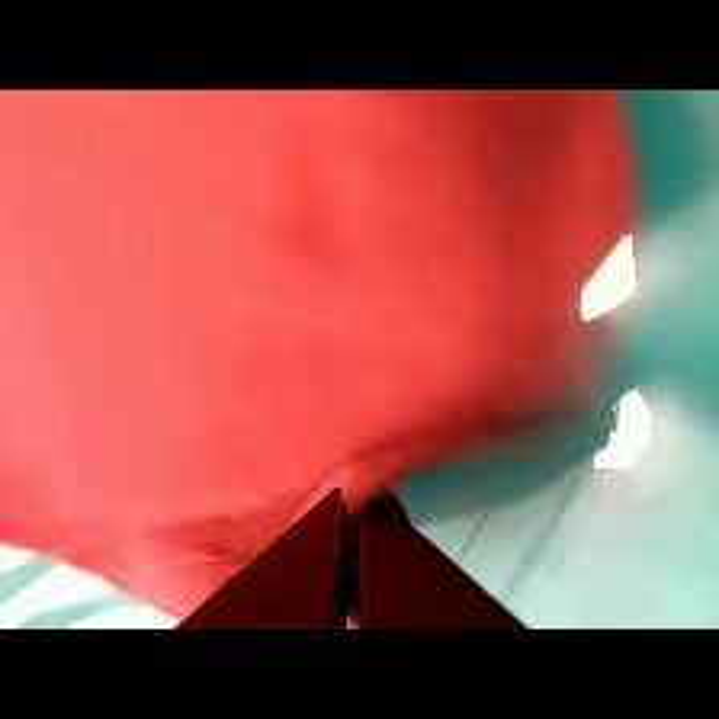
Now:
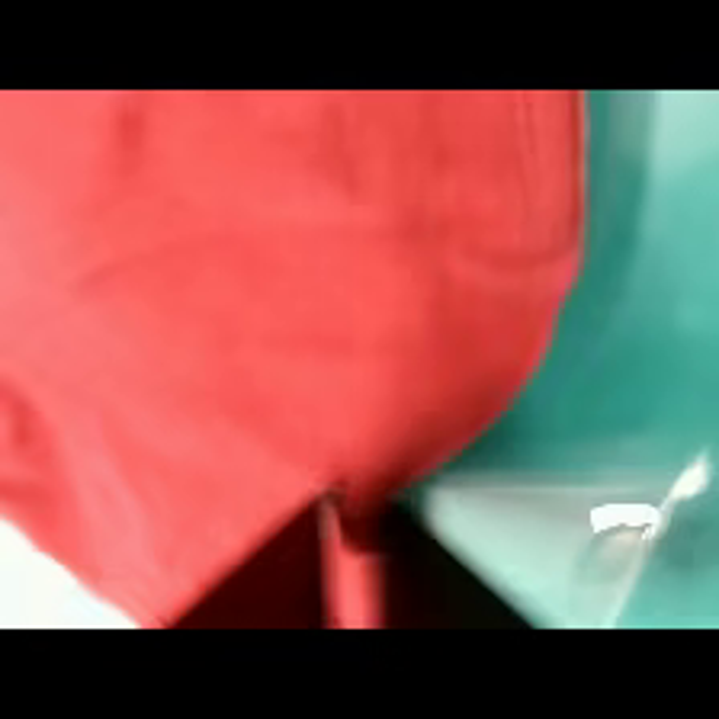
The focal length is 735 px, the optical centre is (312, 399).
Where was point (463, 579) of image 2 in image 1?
on the gripper
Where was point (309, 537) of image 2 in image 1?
on the gripper
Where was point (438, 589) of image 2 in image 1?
on the gripper
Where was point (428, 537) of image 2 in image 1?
on the gripper
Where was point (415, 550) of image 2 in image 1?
on the gripper
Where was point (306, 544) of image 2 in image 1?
on the gripper
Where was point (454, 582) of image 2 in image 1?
on the gripper
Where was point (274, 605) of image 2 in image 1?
on the gripper
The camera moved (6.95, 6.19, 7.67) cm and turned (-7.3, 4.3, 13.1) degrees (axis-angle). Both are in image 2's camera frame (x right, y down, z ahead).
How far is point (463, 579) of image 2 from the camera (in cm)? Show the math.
In image 1: it moves with the camera, so can't triangulate
Depth ≈ 11.9 cm
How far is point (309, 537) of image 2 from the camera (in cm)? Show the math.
In image 1: it moves with the camera, so can't triangulate
Depth ≈ 13.7 cm
